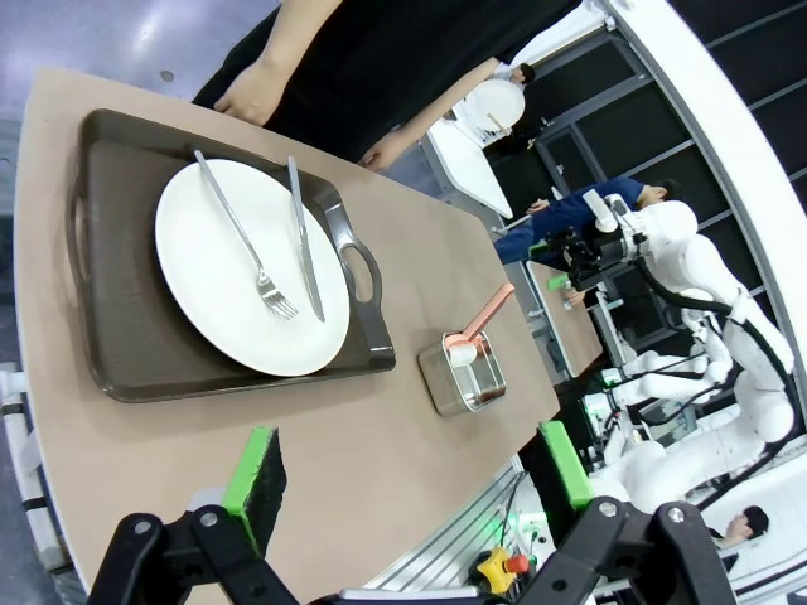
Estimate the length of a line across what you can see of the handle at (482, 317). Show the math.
Physical span ≈ 10.8 cm
Opposite edges: (465, 338), (511, 284)
Apparent span = √((511 - 465)² + (338 - 284)²) = 71 px
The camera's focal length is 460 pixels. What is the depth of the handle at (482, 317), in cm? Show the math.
Depth = focal length · physical span / apparent span = 460 · 10.8 / 71 = 70.0 cm
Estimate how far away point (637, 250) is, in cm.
76.5
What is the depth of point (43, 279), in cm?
27.7
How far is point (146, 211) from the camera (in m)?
0.384
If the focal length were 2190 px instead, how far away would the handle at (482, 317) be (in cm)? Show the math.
Depth = focal length · physical span / apparent span = 2190 · 10.8 / 71 = 333.1 cm
